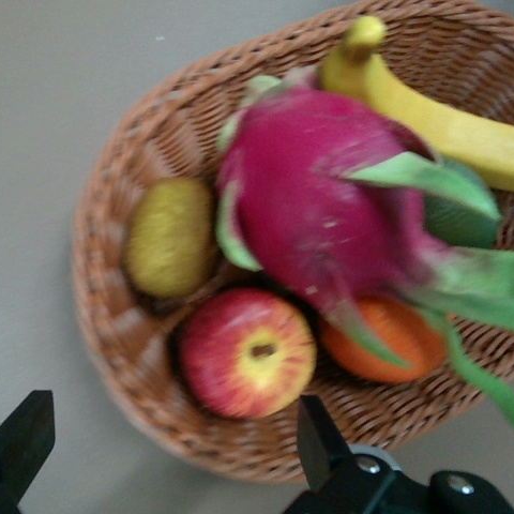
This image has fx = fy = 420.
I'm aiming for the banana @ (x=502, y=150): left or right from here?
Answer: I'd say right.
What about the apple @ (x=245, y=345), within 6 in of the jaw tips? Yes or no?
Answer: Yes
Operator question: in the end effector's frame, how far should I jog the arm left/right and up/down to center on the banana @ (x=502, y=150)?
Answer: Move 8 in right and 5 in up.
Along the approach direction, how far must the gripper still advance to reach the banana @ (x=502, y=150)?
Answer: 4 in from the fingertips.
